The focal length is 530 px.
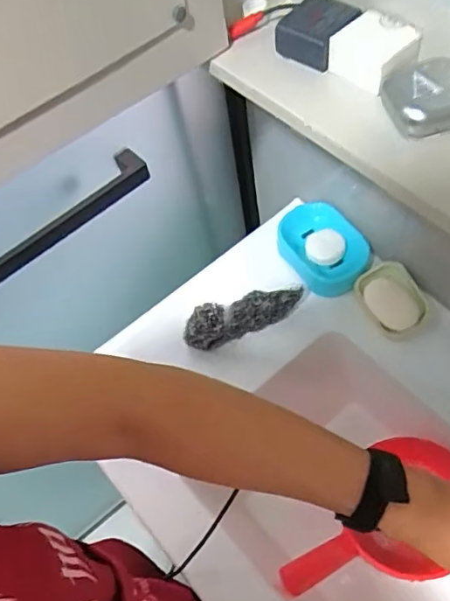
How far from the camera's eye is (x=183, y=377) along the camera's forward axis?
381mm

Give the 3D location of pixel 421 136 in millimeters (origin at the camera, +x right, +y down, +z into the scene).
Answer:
(172, -140, 475)

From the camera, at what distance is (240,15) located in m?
0.601

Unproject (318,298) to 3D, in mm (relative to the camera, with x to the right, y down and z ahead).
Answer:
(137, 1, 773)

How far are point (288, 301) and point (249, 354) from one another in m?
0.093

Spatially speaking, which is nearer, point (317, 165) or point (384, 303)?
point (384, 303)

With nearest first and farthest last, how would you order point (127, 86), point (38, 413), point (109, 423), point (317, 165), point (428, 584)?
point (38, 413), point (109, 423), point (127, 86), point (428, 584), point (317, 165)

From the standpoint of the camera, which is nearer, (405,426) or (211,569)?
(211,569)

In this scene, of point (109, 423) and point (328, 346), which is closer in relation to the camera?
point (109, 423)

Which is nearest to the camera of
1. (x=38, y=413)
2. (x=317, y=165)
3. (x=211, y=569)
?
(x=38, y=413)

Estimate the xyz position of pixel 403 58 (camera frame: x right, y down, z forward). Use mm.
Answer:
(161, -214, 499)

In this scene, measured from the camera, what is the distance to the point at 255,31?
0.588 metres

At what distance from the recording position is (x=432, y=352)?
700 mm

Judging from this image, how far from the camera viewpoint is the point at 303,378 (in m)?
0.754

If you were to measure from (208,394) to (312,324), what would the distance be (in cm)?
40.3

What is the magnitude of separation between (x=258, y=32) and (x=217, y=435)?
0.435m

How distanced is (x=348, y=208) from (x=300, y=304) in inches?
7.56

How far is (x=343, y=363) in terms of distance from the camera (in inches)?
29.08

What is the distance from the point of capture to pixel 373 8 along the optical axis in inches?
21.23

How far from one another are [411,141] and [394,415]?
1.284 feet

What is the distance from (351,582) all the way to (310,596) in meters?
0.068

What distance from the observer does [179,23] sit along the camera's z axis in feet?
1.725

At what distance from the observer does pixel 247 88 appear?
22.31 inches
